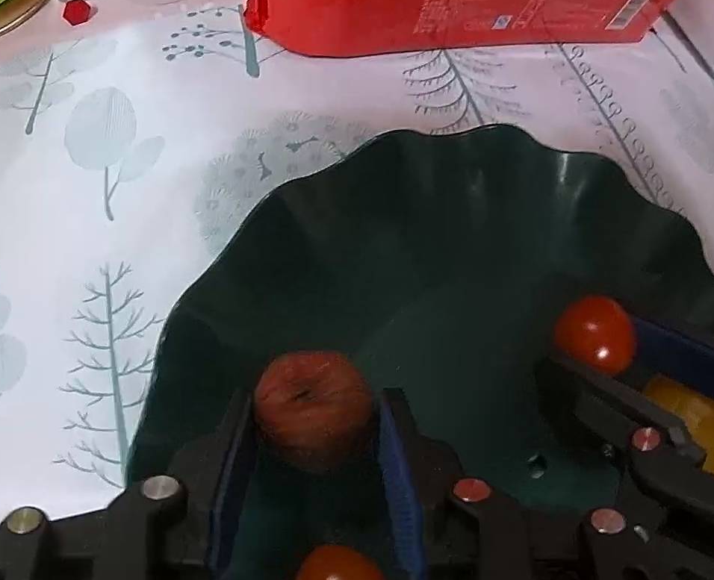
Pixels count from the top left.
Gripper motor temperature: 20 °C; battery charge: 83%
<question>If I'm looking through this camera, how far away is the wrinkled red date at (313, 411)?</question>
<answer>10.9cm</answer>
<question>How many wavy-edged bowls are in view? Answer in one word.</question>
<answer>One</answer>
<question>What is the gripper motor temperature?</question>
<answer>The gripper motor temperature is 20 °C.</answer>
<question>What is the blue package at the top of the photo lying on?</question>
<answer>The package is red; it's on a patterned tablecloth.</answer>
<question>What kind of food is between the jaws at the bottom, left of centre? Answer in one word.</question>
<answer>Fruit</answer>
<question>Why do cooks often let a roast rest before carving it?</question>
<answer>Resting helps the meat hold on to its juices when it's cut.</answer>
